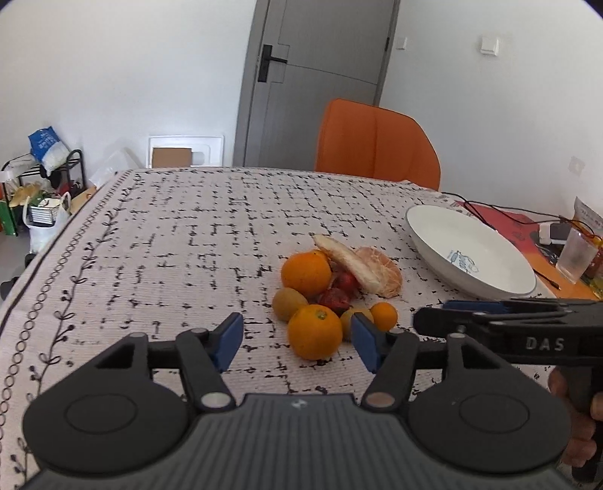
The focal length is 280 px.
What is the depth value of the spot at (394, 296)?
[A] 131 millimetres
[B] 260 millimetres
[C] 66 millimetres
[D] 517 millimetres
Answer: [B] 260 millimetres
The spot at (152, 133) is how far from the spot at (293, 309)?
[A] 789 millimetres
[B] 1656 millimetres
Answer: [B] 1656 millimetres
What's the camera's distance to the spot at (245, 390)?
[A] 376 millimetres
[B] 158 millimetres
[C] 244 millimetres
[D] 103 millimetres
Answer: [B] 158 millimetres
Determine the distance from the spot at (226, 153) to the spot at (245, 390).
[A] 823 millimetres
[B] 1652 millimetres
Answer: [B] 1652 millimetres
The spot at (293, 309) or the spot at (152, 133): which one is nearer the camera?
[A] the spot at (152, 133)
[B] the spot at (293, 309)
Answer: [B] the spot at (293, 309)
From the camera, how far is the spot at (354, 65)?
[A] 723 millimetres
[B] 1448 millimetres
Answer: [B] 1448 millimetres
